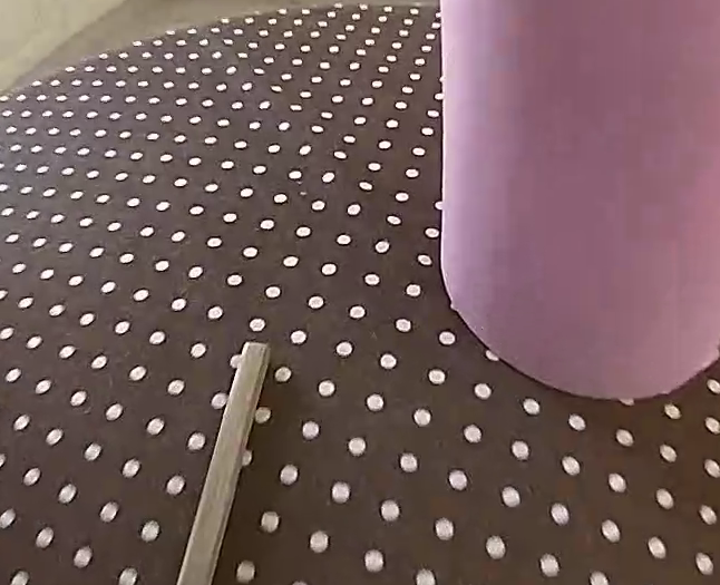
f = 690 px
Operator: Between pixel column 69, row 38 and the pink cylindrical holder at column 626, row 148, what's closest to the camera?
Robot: The pink cylindrical holder at column 626, row 148 is closer.
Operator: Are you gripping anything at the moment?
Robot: I can't tell for sure, because no gripper fingers are clearly visible in this view.
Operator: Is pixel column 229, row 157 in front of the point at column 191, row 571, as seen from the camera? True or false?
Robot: False
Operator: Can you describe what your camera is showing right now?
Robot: I see a dark brown surface with a curved edge, covered in white polka dots. A smooth pink-purple object with a rounded lower edge, possibly a cylinder, takes up the upper right. A thin, straight, greyish-tan stick reaches in from the bottom edge.
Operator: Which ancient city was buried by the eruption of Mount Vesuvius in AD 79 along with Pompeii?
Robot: Herculaneum was buried along with Pompeii.
